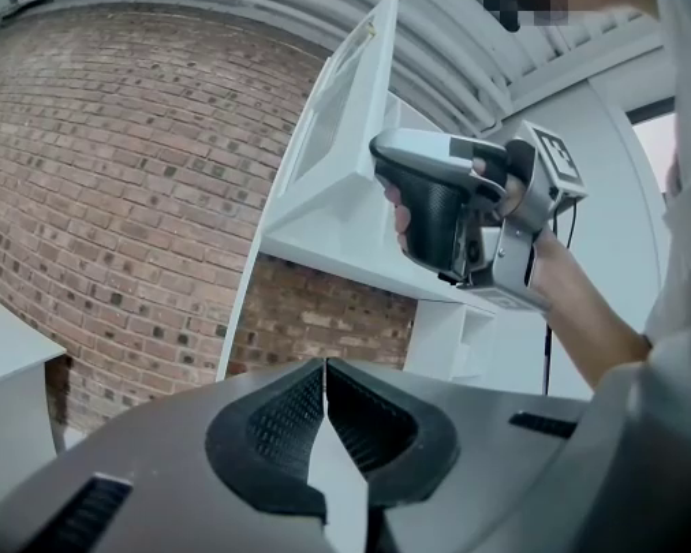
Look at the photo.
Seen from the camera, which is farther off, the spot at (164, 193) or the spot at (235, 312)?
Answer: the spot at (164, 193)
Quick sanity check: the spot at (254, 335) more than 12 inches out from the camera?
Answer: yes
Now find how far the spot at (235, 312) is from the spot at (428, 202). (in inches)
Answer: around 14.4 inches
